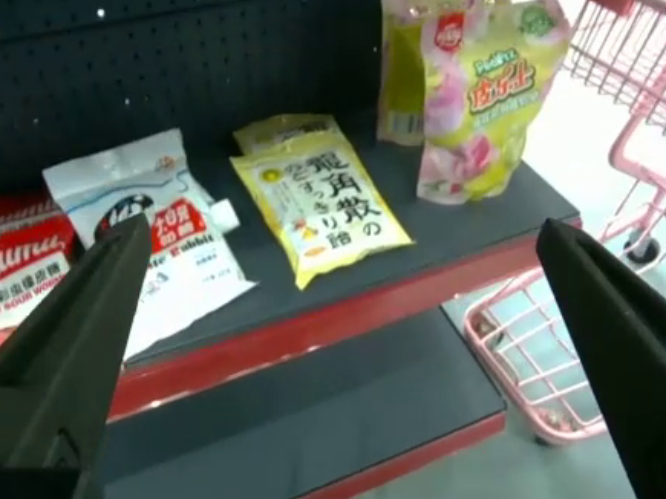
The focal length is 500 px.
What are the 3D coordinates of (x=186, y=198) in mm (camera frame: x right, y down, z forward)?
(-150, -51, 502)

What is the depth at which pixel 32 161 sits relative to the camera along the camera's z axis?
557 mm

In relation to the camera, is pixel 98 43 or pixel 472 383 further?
pixel 472 383

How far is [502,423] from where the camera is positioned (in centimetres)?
85.8

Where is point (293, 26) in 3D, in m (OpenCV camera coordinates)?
(-0.048, -0.258, 0.585)

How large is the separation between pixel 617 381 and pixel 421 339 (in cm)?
83.2

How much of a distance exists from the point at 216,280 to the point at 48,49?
0.944 ft

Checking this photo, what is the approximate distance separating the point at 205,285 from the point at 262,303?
0.056 metres

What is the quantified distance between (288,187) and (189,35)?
0.646 feet

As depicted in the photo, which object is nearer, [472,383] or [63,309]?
[63,309]

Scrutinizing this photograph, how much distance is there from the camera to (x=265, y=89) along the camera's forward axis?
626 mm

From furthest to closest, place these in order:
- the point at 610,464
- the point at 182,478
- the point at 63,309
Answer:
the point at 610,464, the point at 182,478, the point at 63,309

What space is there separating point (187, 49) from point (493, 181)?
0.371 metres

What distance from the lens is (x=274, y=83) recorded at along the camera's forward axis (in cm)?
62.8

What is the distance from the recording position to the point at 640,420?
0.299 ft

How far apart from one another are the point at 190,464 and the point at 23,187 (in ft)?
1.507

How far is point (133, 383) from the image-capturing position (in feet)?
1.406

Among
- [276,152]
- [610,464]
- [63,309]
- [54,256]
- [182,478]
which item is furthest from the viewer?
[610,464]

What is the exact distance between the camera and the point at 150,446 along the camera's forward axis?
29.81 inches

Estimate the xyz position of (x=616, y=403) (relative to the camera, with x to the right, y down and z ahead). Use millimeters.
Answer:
(54, 30, 99)

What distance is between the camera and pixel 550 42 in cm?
51.7

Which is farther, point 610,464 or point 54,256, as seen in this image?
point 610,464

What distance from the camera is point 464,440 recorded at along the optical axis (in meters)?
0.842
